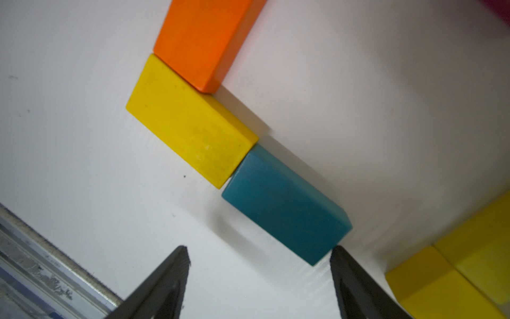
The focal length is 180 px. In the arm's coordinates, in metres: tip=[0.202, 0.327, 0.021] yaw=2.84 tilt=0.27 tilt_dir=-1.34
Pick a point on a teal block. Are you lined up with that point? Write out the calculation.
Teal block: at (284, 204)
Spot straight below the gripper: (259, 242)
Error right in the image ≈ 0.014 m
Error up in the image ≈ 0.033 m
Image right, in the arm's axes = (cos(yaw), sin(yaw)) = (cos(2.84), sin(2.84)) = (-0.955, 0.297)
Image up, in the arm's axes = (-sin(yaw), cos(yaw)) = (-0.297, -0.955)
Move = error right × image right + error up × image up = 0.014 × (-0.955, 0.297) + 0.033 × (-0.297, -0.955) = (-0.023, -0.027) m
New position = tip + move = (0.202, 0.327) + (-0.023, -0.027) = (0.179, 0.300) m
Distance to move = √((-0.023)² + (-0.027)²) = 0.035 m
Lined up (within 0.02 m)? 0.035 ≥ 0.02, so no
